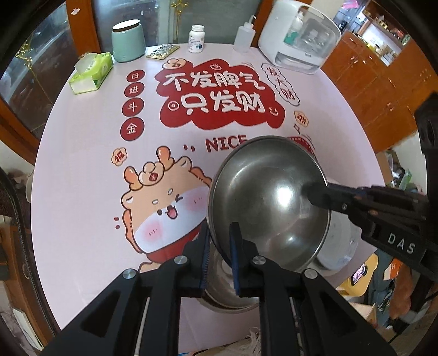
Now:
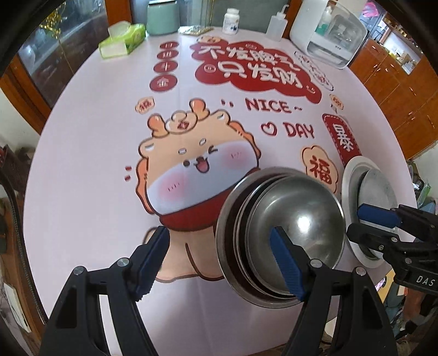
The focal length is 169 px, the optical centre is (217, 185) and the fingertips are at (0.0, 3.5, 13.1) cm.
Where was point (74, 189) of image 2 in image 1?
[75, 237]
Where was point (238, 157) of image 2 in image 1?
[200, 202]
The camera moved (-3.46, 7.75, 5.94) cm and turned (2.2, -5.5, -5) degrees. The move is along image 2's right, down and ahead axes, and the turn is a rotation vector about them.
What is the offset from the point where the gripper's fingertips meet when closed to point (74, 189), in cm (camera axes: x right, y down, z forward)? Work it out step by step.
Match in image 1: (75, 237)
Lens distortion: too large to triangulate
Depth ≈ 18.8 cm
Right of the camera ≈ -22.0 cm
Down from the camera ≈ 0.5 cm
From the fingertips = (right, down, depth) - fingertips = (-22.0, 0.5, 18.8) - (0.0, 3.5, 13.1) = (-22.0, -3.0, 5.7) cm
Between the fingers? no
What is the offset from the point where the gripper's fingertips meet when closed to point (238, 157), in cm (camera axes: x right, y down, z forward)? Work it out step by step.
Match in image 1: (200, 202)
Lens distortion: small
With the camera's turn undone = (200, 202) rotated by (-2.2, 5.5, 5) degrees = (215, 208)
Parallax in y = 208 - 157 = 51 px
Pixels from centre = 208 - 185 = 23 px
Depth = (focal length × move down - pixels from centre × move ahead) / parallax = (169 × 7.75 - 23 × 5.94) / 51 = (1309.75 - 136.62) / 51 = 1173.13 / 51 = 23.0 cm
Right of the camera = (x - centre x) × depth / focal length = (238 - 217) × 23.0 / 169 = 2.9 cm
Down from the camera = (y - centre y) × depth / focal length = (157 - 185) × 23.0 / 169 = -3.8 cm
From the fingertips = (right, down, depth) - fingertips = (2.9, -3.8, 23.0) - (0.0, 3.5, 13.1) = (2.9, -7.3, 9.9) cm
Between the fingers? no
